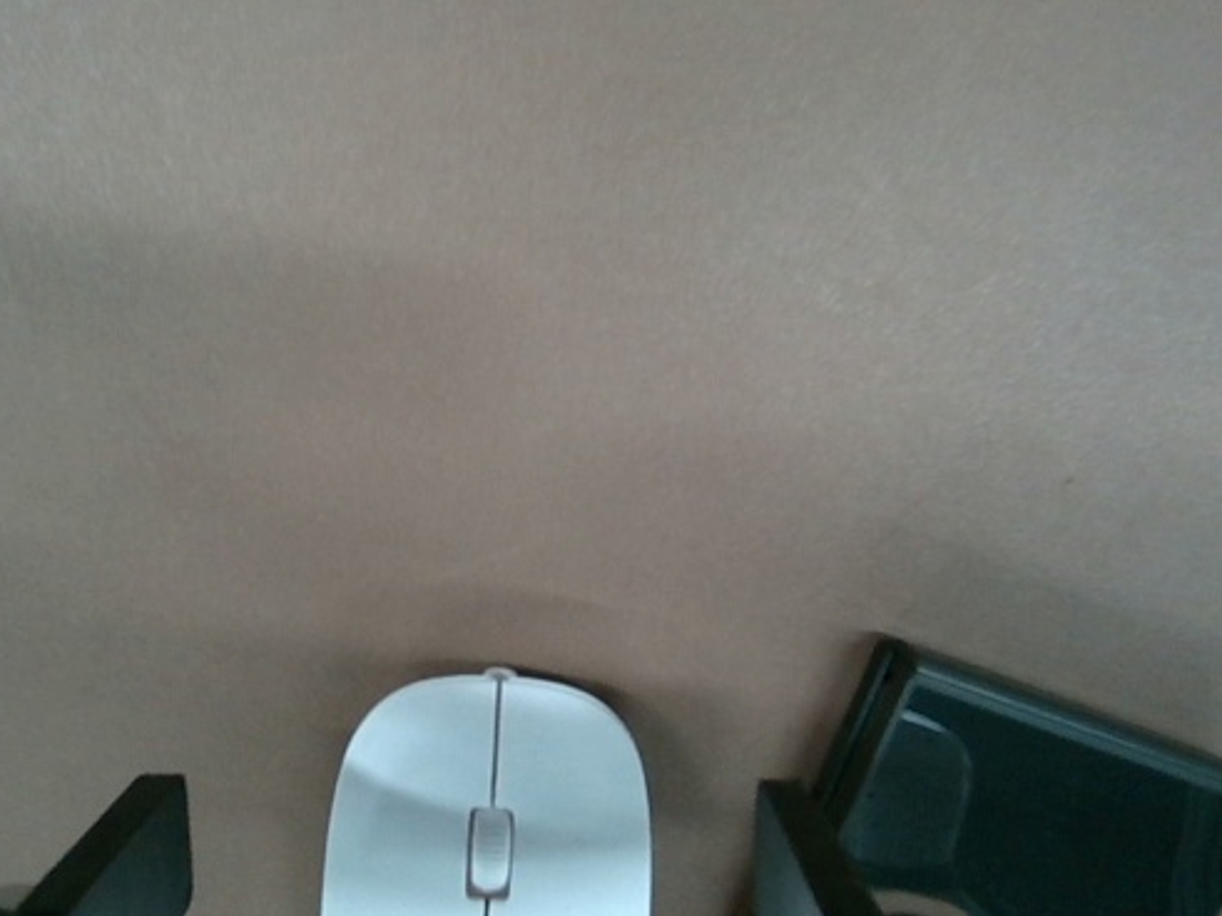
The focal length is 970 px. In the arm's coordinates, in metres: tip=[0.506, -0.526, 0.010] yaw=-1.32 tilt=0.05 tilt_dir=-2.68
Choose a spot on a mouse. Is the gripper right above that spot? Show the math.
Mouse: at (489, 835)
Spot straight below the gripper: (472, 838)
Error right in the image ≈ 0.003 m
Error up in the image ≈ 0.003 m
Image right, in the arm's axes = (cos(yaw), sin(yaw)) = (cos(-1.32), sin(-1.32)) = (0.248, -0.969)
Image up, in the arm's axes = (-sin(yaw), cos(yaw)) = (0.969, 0.248)
Move = error right × image right + error up × image up = 0.003 × (0.248, -0.969) + 0.003 × (0.969, 0.248) = (0.004, -0.002) m
New position = tip + move = (0.506, -0.526) + (0.004, -0.002) = (0.510, -0.528) m
Distance to move = √(0.004² + (-0.002)²) = 0.004 m
Lined up (within 0.02 m)? 0.004 < 0.02, so yes
